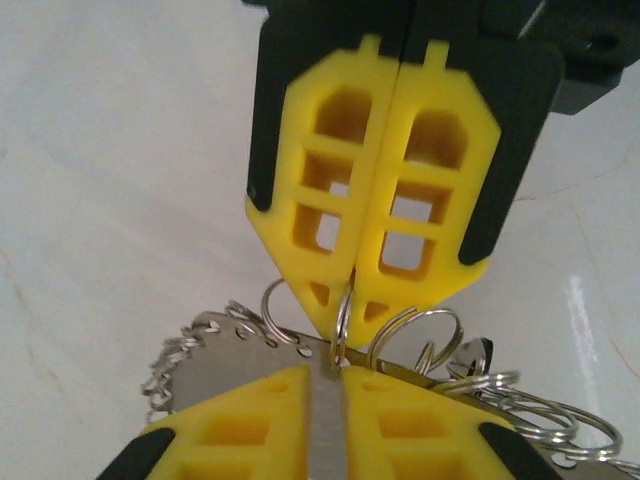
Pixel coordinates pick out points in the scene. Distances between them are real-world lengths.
* **measured distance the point at column 624, row 344 to the point at column 303, row 194:** 16.8 cm
* **the point at column 408, row 358 to the point at column 70, row 225 straight line:** 22.0 cm
* **nearest pick (the point at column 303, row 194, the point at column 408, row 358):** The point at column 303, row 194
* **which farther the point at column 77, row 408 or the point at column 70, row 225:** The point at column 70, row 225
* **farther item, the point at column 624, row 344 vs the point at column 19, row 328:** The point at column 19, row 328
